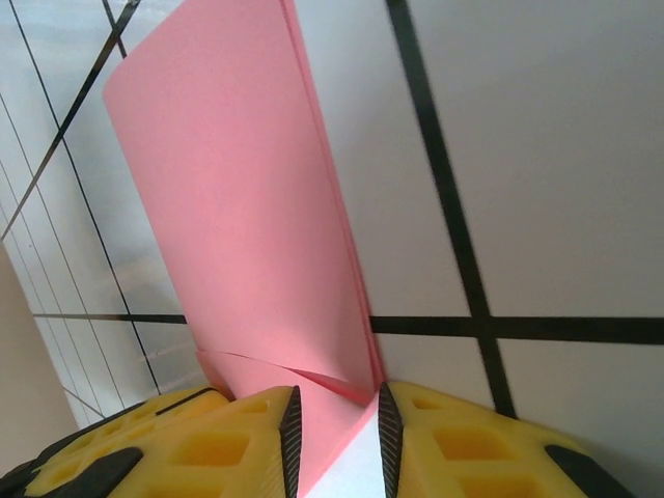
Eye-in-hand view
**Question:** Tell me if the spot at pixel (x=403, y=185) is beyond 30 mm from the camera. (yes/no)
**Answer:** Yes.

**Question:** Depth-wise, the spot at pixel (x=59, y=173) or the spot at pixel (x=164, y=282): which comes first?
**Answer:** The spot at pixel (x=164, y=282), by the look of it.

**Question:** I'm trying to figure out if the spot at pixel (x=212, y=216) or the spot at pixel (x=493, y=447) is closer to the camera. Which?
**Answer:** It looks like the spot at pixel (x=493, y=447) is nearer.

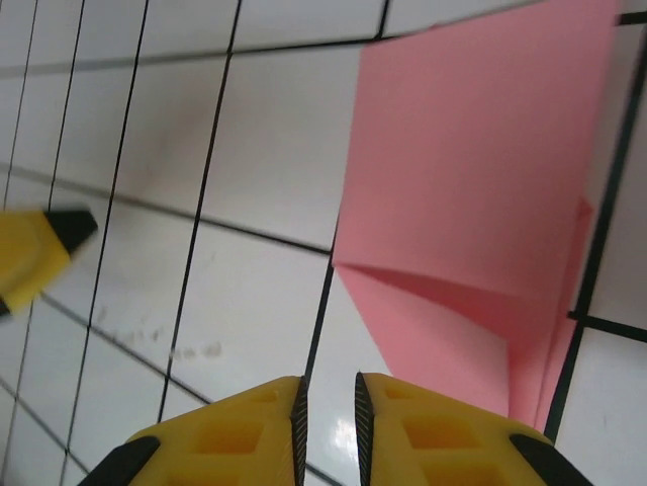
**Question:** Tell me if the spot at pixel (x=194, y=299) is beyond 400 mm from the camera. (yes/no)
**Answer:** No.

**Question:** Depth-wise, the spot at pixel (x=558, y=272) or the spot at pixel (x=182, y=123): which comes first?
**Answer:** The spot at pixel (x=558, y=272), by the look of it.

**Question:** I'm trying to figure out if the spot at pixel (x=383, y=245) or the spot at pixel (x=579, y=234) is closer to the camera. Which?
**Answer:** It looks like the spot at pixel (x=579, y=234) is nearer.

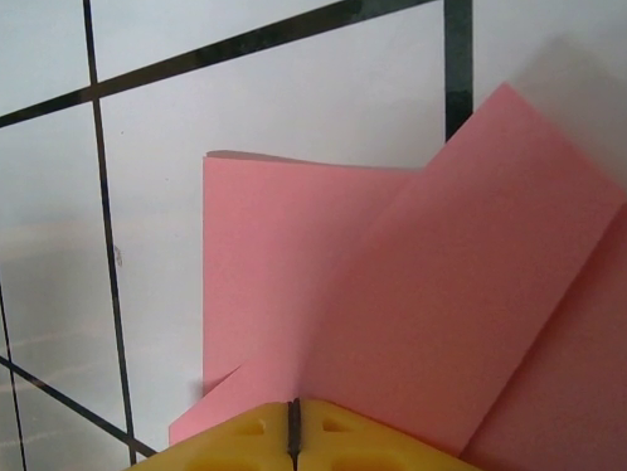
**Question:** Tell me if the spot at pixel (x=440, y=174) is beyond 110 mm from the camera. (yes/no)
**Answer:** No.

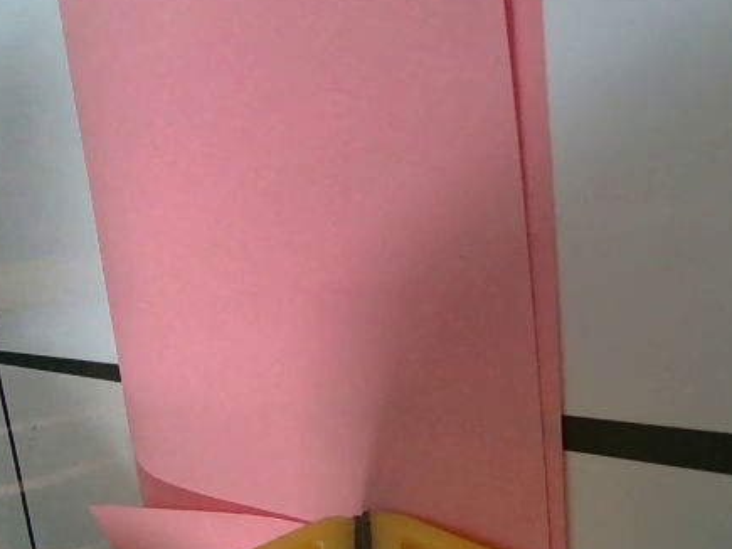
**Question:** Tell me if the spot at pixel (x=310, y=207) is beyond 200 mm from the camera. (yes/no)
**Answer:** No.

